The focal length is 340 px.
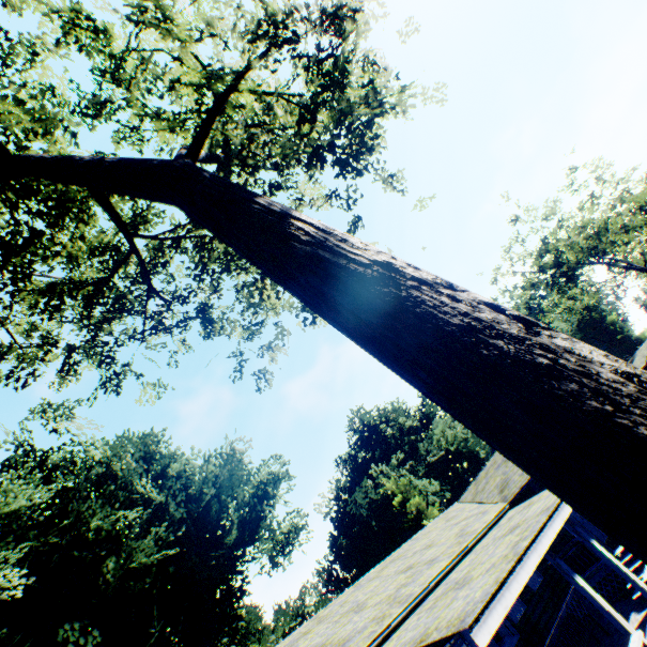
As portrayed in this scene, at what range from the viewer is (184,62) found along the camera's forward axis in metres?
5.43

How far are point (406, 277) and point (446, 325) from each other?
34 centimetres

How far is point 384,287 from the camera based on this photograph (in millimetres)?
1659

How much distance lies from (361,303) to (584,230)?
46.2 meters

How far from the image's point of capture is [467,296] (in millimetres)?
1485

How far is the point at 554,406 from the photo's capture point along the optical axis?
44.9 inches

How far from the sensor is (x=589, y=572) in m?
13.2

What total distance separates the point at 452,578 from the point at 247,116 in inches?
524

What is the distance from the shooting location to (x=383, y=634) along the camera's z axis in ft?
29.8

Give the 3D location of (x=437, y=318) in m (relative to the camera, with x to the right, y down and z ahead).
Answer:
(0.49, -0.02, 1.46)

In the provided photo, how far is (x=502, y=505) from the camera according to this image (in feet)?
49.2

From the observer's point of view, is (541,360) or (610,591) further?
(610,591)

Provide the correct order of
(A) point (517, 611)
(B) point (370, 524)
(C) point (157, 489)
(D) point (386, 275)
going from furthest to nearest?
(B) point (370, 524) → (C) point (157, 489) → (A) point (517, 611) → (D) point (386, 275)

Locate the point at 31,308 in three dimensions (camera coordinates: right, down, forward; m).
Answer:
(-8.22, -0.43, 9.84)

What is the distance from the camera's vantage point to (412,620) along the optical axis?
9.10m

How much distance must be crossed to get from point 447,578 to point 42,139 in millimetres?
16393

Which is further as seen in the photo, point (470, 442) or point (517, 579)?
point (470, 442)

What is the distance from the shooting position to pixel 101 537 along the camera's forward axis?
93.3 ft

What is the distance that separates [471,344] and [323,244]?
1039 millimetres

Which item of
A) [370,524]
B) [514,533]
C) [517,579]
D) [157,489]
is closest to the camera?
[517,579]

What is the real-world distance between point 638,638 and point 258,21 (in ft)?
46.4

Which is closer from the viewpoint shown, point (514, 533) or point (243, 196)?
point (243, 196)

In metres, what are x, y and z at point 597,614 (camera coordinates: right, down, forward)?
(10.72, 11.36, 13.13)
